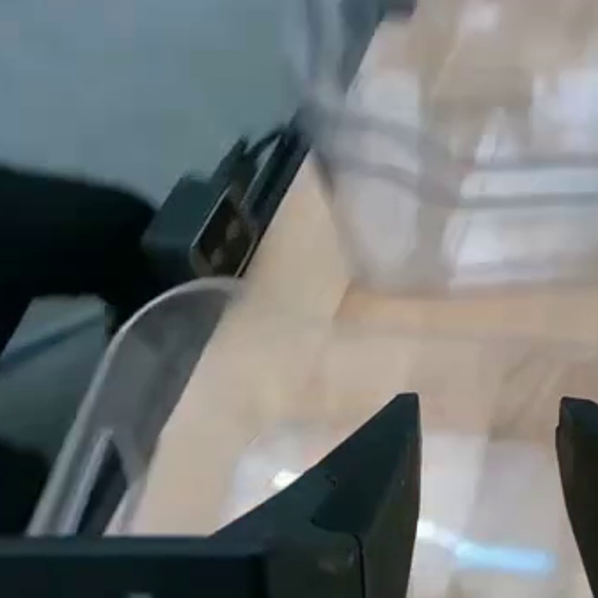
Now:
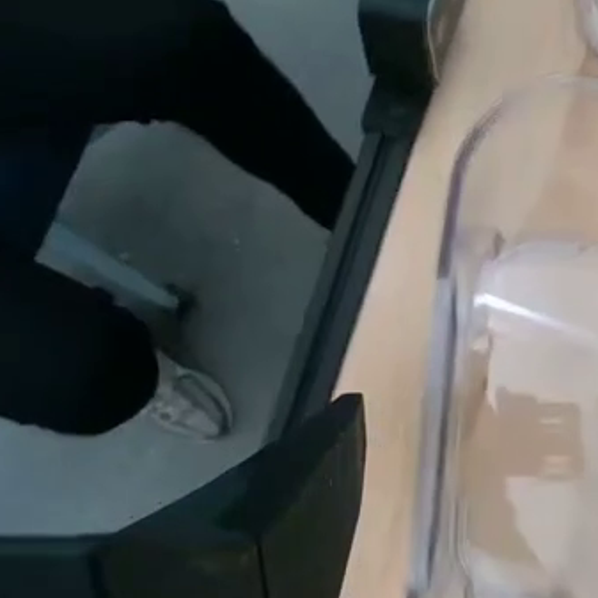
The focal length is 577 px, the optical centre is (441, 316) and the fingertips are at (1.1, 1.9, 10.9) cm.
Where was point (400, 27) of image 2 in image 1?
[167, 253]
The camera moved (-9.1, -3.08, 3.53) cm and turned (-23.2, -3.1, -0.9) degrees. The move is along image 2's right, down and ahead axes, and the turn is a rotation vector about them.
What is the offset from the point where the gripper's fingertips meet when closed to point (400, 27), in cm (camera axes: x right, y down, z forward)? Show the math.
In image 1: (167, 253)
Lens distortion: small
Without the rotation = (167, 253) rotated by (23.2, 3.1, 0.9) degrees = (173, -9)
Disparity in x = 173 - 400 = -227 px
Pixels from centre = 173 - 441 = -268 px
Depth = (focal length * move right - pixels from centre * move ahead) / disparity = (577 * (-9.1) - (-268) * 3.53) / (-227) = (-5250.7 - (-946.04)) / (-227) = -4304.66 / (-227) = 19.0 cm
Right of the camera = (x - centre x) * depth / focal length = (400 - 441) * 19.0 / 577 = -1.4 cm
Down from the camera = (y - centre y) * depth / focal length = (27 - 316) * 19.0 / 577 = -9.5 cm
Offset = (right, down, depth) - fingertips = (-1.4, -9.5, 19.0) - (1.1, 1.9, 10.9) = (-2.5, -11.4, 8.1) cm
Would closing now pinch that exact spot? no
